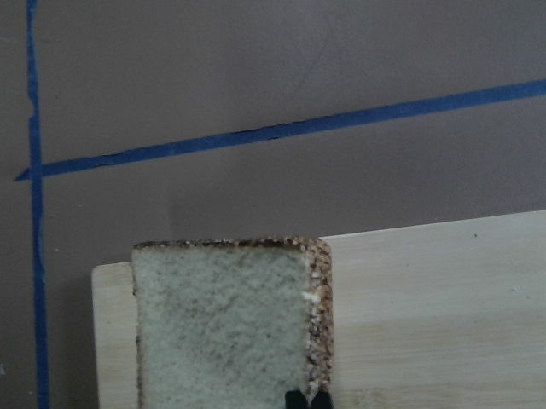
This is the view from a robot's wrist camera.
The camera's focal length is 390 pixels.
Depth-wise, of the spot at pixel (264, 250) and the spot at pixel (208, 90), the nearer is the spot at pixel (264, 250).
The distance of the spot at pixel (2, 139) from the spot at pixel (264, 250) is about 285 mm.
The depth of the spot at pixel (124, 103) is 308 mm.
